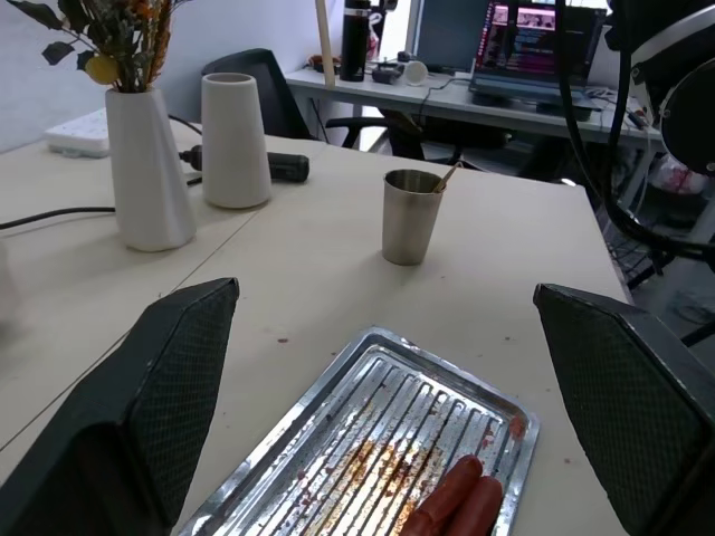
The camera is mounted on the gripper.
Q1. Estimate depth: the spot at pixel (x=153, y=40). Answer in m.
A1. Roughly 0.360 m from the viewpoint.

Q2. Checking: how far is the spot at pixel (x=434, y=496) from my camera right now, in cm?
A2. That's 23.5 cm.

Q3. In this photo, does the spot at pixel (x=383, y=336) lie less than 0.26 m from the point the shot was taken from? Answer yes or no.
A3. no

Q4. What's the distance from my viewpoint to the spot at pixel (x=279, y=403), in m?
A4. Looks like 0.294 m.

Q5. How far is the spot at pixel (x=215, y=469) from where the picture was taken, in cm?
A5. Depth: 25.1 cm.

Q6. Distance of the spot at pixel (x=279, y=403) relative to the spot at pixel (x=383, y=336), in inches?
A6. roughly 3.8 in

